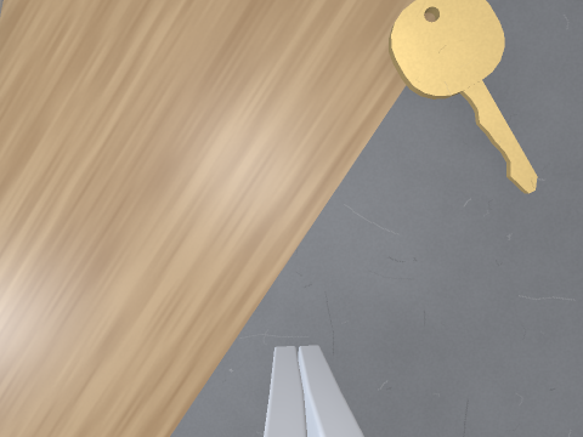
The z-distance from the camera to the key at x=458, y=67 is 9.9 cm.
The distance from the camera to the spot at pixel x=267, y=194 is 10.3 cm.
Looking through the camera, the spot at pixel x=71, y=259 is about 10.3 cm away.
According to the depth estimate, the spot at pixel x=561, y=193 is 10.4 cm from the camera.
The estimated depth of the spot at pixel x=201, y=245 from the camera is 10.3 cm.
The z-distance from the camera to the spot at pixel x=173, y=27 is 10.1 cm.
